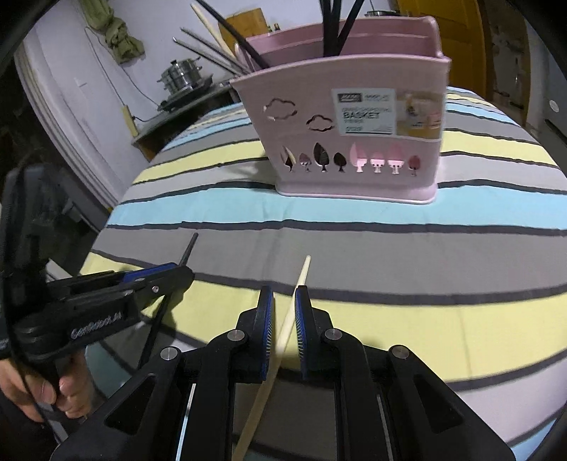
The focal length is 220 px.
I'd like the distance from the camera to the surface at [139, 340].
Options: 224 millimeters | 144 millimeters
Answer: 144 millimeters
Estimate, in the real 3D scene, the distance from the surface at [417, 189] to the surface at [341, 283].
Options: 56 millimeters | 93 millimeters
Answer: 93 millimeters
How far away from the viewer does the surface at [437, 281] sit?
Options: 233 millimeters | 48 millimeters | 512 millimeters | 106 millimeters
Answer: 106 millimeters
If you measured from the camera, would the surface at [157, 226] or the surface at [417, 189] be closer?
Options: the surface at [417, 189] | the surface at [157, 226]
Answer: the surface at [417, 189]
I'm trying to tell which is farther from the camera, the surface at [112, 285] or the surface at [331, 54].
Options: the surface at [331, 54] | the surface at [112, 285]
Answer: the surface at [112, 285]
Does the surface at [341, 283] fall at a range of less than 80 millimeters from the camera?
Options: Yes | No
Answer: No
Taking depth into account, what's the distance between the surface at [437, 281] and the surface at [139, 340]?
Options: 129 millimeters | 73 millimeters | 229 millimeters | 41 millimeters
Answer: 229 millimeters
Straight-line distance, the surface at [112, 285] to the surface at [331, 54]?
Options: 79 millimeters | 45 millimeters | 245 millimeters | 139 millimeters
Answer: 245 millimeters
